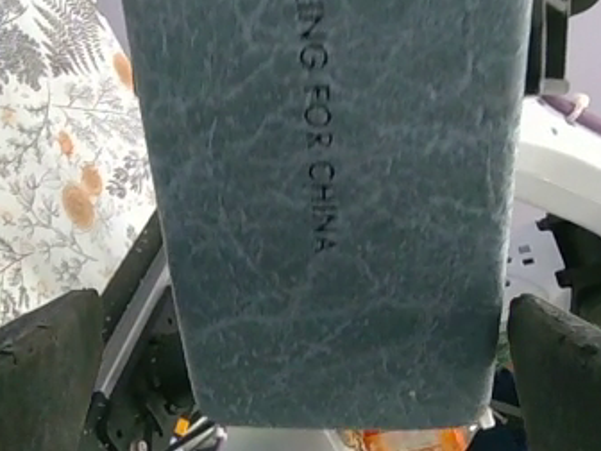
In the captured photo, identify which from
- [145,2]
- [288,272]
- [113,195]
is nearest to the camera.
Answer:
[145,2]

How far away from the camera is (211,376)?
0.476 feet

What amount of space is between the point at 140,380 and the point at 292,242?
464 millimetres

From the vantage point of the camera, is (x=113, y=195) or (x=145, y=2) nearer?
(x=145, y=2)

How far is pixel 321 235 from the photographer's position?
12.5 centimetres

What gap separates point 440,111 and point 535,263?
0.399 meters

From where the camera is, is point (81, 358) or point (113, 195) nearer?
point (81, 358)

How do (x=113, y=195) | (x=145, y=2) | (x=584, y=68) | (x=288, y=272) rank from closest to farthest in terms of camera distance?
1. (x=145, y=2)
2. (x=288, y=272)
3. (x=113, y=195)
4. (x=584, y=68)

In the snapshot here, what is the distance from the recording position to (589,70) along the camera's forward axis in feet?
2.472

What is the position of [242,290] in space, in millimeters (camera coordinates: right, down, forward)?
(-11, 12, 133)

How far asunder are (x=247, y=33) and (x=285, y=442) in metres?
0.762

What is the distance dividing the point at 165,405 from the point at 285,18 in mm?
511

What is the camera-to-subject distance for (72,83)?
62.7 centimetres

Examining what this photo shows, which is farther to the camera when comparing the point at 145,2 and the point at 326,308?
the point at 326,308

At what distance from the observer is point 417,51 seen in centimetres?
11.0

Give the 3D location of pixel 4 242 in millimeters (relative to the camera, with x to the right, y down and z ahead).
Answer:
(-202, 12, 476)

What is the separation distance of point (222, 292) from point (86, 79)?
0.572 meters

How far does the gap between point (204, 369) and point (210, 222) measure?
3.5 centimetres

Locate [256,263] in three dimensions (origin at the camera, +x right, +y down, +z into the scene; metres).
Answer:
(-0.008, 0.007, 0.129)

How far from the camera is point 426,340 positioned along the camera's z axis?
137mm

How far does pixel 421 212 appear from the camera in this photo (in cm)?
12.3

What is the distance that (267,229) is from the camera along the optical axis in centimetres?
12.5

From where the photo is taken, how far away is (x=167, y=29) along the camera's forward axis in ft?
0.360
